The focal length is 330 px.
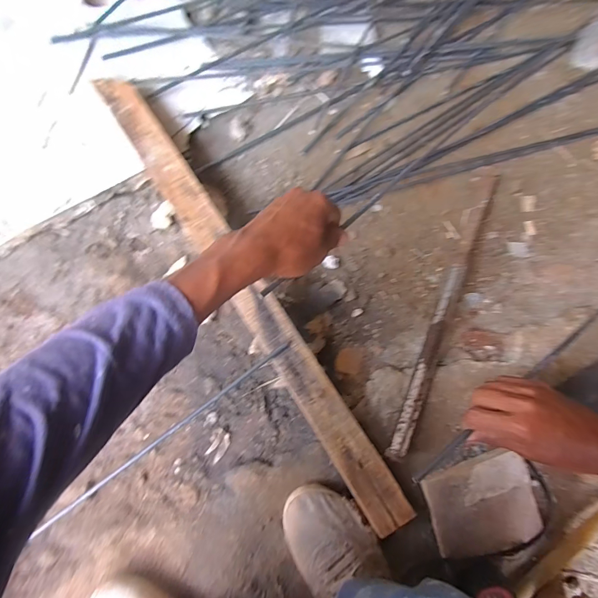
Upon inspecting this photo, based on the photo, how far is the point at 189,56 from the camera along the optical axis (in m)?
0.63

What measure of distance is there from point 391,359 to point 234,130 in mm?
495

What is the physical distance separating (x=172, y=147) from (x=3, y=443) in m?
0.49

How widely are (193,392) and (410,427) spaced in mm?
334

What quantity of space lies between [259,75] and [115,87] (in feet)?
0.85

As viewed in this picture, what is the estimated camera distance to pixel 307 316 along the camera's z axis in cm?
58.3

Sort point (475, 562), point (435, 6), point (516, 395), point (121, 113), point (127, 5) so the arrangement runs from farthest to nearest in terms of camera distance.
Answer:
point (435, 6) → point (127, 5) → point (121, 113) → point (475, 562) → point (516, 395)

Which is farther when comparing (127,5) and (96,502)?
(127,5)

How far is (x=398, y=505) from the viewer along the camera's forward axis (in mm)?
445

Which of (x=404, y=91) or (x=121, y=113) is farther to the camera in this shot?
(x=404, y=91)

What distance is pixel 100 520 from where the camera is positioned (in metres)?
0.49

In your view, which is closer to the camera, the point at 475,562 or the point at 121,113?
the point at 475,562

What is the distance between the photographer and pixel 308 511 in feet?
1.44

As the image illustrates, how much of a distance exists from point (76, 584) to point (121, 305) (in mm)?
497

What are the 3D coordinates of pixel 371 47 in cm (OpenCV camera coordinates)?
(14.5, -49.9, 66.0)

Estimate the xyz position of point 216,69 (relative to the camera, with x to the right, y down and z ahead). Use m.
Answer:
(-0.157, -0.434, 0.626)

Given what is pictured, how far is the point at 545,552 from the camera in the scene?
0.47 meters

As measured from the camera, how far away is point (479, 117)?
2.132 feet

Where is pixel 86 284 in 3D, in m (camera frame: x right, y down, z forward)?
(-0.337, -0.023, 0.527)

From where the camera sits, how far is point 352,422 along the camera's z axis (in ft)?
1.52

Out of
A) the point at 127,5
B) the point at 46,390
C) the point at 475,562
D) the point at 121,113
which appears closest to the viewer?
the point at 46,390

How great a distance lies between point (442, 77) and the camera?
671 mm

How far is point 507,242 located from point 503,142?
8.02 inches
